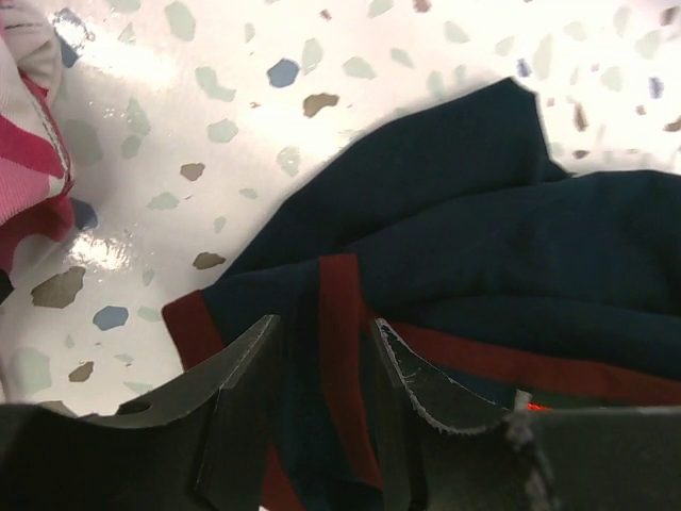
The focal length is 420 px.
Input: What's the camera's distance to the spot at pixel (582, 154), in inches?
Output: 10.6 in.
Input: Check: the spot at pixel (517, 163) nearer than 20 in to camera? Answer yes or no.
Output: Yes
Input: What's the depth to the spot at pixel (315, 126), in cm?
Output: Looks like 21.0 cm.
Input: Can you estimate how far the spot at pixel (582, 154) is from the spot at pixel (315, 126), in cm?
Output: It's about 17.9 cm.
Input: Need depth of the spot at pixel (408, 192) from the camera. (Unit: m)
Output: 0.206 m.
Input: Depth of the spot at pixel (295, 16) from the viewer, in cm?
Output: Somewhere near 19.5 cm.
